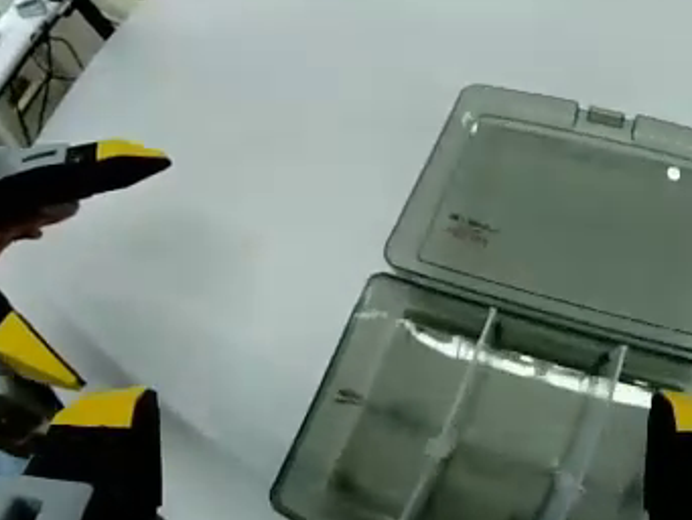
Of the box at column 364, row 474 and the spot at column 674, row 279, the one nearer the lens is the spot at column 674, row 279.
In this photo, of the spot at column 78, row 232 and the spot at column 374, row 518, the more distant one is the spot at column 78, row 232.
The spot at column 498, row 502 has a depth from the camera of 16.7 centimetres.
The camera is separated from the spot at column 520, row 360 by 18.8 centimetres.
